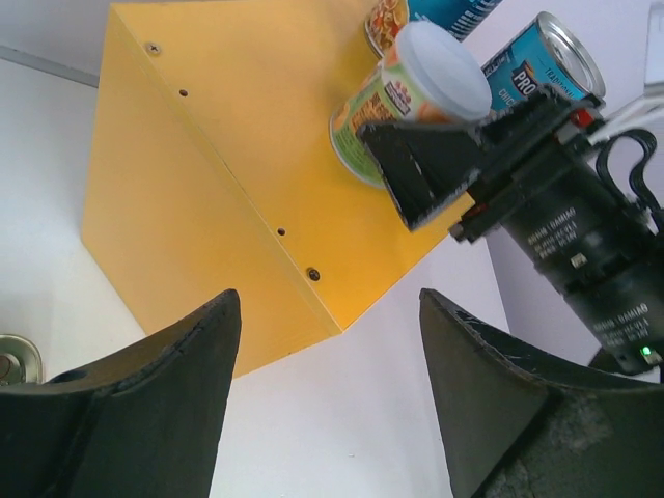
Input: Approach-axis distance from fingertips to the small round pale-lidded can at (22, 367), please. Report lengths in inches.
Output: Looks like 2.7 in.
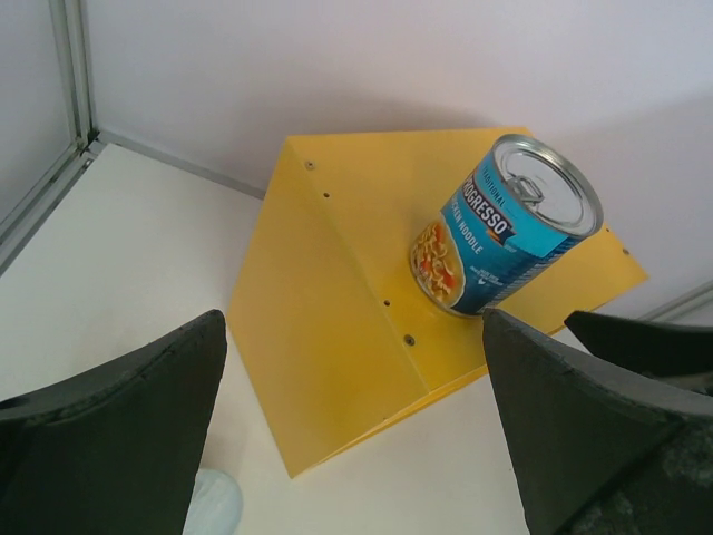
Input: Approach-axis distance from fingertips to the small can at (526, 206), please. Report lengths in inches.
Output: Looks like 4.2 in.
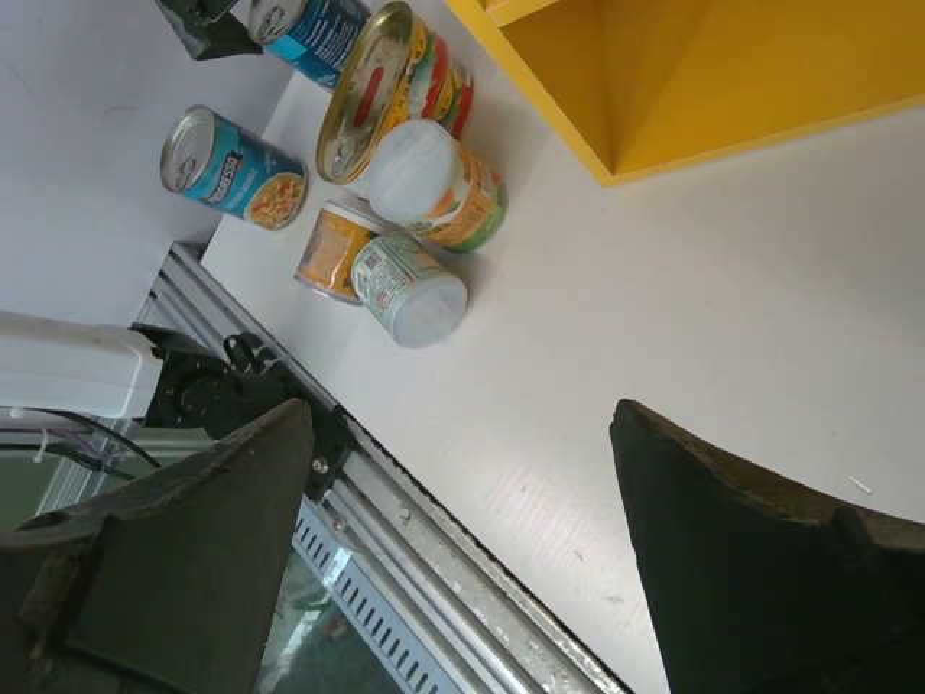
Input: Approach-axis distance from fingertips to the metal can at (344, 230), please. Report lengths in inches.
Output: Looks like 11.1 in.
